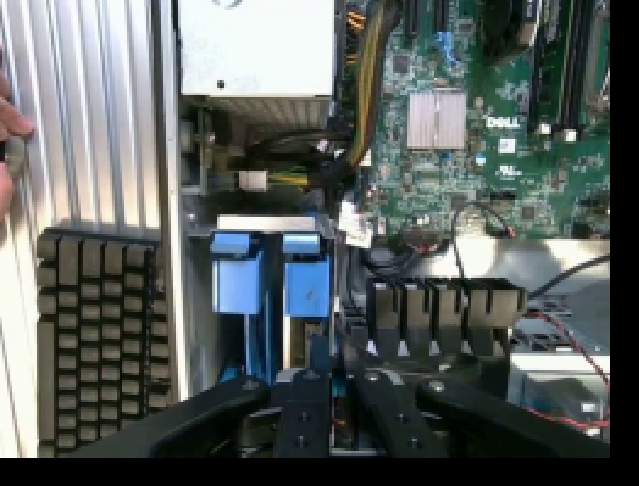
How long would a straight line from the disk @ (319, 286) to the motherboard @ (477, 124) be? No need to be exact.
0.21 meters
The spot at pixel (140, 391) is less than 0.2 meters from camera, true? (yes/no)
no
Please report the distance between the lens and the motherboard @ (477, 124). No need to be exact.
0.30 meters
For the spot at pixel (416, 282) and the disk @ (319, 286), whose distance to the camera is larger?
the spot at pixel (416, 282)
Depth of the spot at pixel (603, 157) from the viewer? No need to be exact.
0.30 meters
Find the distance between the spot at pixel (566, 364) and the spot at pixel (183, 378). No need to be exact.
0.24 meters
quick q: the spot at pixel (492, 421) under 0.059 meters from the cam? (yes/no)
no
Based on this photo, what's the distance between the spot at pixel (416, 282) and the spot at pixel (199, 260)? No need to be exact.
0.15 meters
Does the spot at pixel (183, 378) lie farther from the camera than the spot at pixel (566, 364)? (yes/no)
no
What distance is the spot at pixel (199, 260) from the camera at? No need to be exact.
0.18 meters
